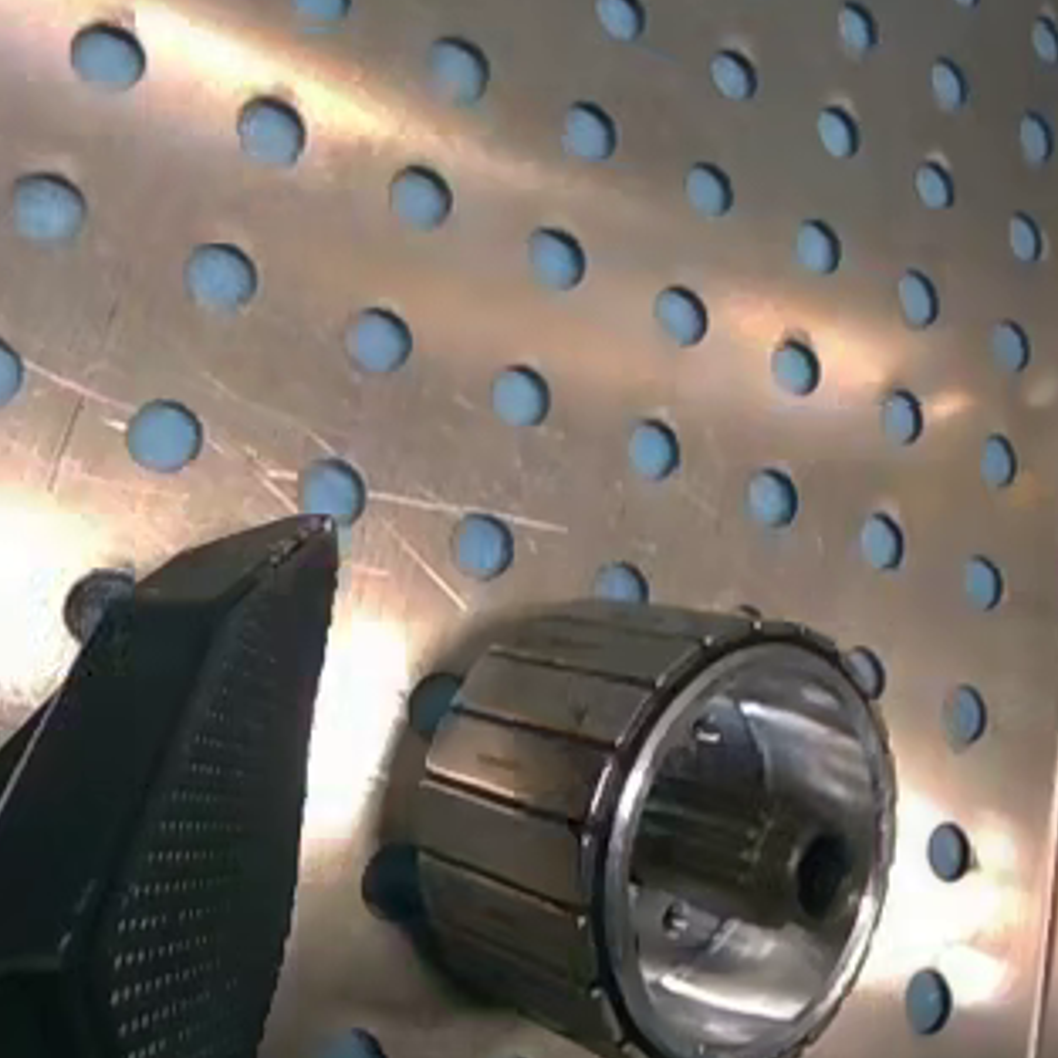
Prompt: how wide would u say the metal roller located at <579, 836> is
Use centimeters. Tell me briefly.
Response: The metal roller located at <579, 836>: about 4.3 cm.

Prompt: Estimate the distance from the camera to the metal roller located at <579, 836>. Use centimeters. Tell me briefly.
Response: 10.5 cm.

